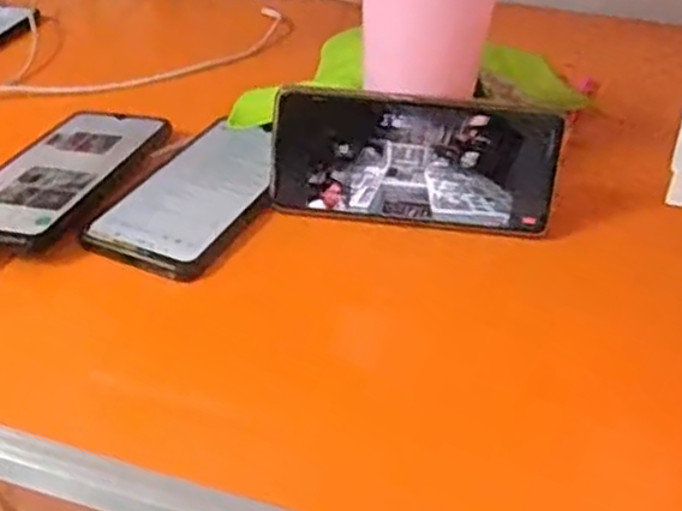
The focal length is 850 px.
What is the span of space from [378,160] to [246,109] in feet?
0.464

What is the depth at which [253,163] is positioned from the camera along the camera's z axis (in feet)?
1.926

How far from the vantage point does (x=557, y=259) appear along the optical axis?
507 mm

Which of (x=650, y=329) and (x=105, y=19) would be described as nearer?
(x=650, y=329)

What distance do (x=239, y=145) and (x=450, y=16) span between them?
186 mm

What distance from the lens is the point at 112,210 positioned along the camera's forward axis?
506mm

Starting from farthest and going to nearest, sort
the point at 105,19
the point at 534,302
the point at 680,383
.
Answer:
the point at 105,19
the point at 534,302
the point at 680,383

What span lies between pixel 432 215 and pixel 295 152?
0.300 ft

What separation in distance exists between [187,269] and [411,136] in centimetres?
15.2

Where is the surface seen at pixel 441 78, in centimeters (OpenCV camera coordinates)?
(5.8, -10.3, 49.3)

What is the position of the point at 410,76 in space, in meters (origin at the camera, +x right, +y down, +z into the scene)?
(0.040, -0.106, 0.501)

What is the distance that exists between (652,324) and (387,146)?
0.582ft

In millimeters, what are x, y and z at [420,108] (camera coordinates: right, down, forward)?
(46, -86, 497)

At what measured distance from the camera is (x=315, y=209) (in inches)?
20.68

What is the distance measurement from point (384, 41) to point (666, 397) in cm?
25.2

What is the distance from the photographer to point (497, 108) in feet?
1.617

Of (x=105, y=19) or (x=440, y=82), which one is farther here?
(x=105, y=19)

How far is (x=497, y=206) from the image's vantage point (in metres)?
0.514

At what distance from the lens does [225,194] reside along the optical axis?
557 mm

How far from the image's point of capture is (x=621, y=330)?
1.586ft

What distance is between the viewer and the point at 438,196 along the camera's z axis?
51.6 cm

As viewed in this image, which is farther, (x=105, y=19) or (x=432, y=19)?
(x=105, y=19)

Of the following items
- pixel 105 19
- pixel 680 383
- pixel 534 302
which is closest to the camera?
pixel 680 383
